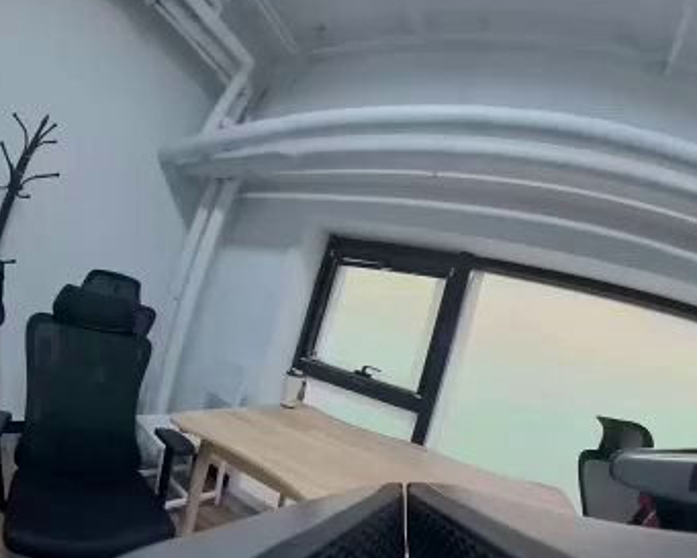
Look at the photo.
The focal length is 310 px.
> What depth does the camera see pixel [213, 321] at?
About 80.8 in from the camera.
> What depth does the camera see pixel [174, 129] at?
About 83.1 in from the camera.
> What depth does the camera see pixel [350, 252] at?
About 81.1 in from the camera.
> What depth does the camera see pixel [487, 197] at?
About 55.6 in from the camera.
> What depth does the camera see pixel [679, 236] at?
About 36.2 in from the camera.
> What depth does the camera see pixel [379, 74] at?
About 75.7 in from the camera.
